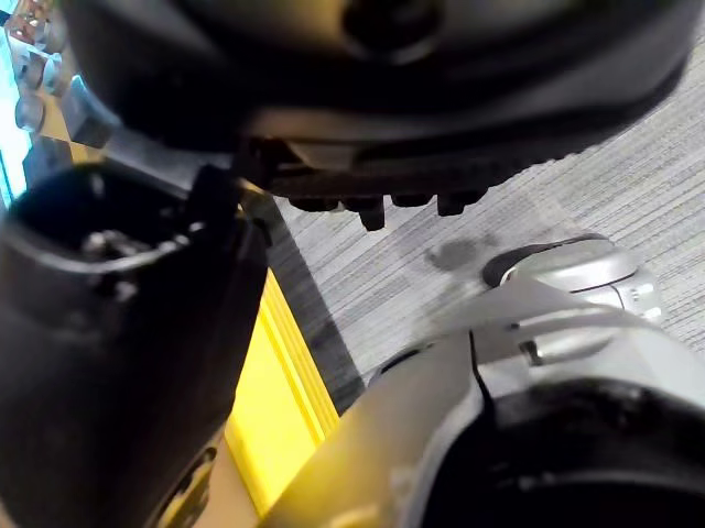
Checking: how far is point <165, 147> from my camera right now, in mm? Answer: 56 mm.
Checking: how far is point <684, 164> from my camera right now, in mm? Answer: 470 mm.
Checking: how far is point <678, 409> from my camera right now, in mm? Answer: 73 mm.
Checking: how far is point <644, 121> from my camera right now, in mm? Answer: 484 mm.
Checking: how far is point <572, 370> from my camera right now, in mm? Answer: 90 mm.
Checking: how far is point <492, 168> from my camera right now, in mm? Answer: 64 mm.
